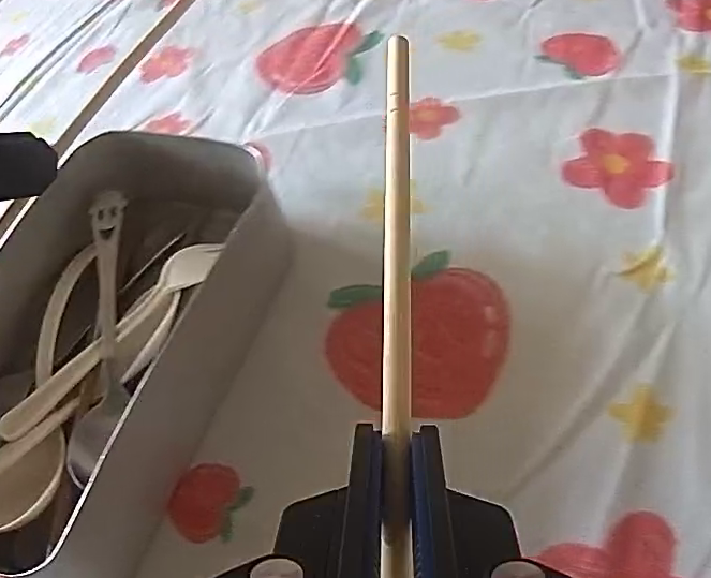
Input: what is distance of pixel (573, 395) to the camera
Report lengths in millimetres. A rough figure will do. Return JSON.
Output: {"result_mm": 252}
Input: What's the depth to pixel (278, 367)? Report lengths in millimetres. A rough figure will do. Return JSON.
Output: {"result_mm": 287}
Input: what is distance of pixel (488, 151) to the camera
Report lengths in millimetres. A rough figure will do. Return JSON.
Output: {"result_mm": 338}
Input: How much distance separates the camera from pixel (431, 369)? Report lengths in millimetres. A rough figure will do. Return JSON.
Output: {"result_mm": 271}
Input: Looking at this photo, what's the depth of pixel (699, 475)? Report lengths in millimetres. A rough figure will do. Return JSON.
Output: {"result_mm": 221}
Input: How far is pixel (431, 369) away from pixel (194, 317)? Report lengths in millimetres. A rough figure will do. Return JSON.
Output: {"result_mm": 98}
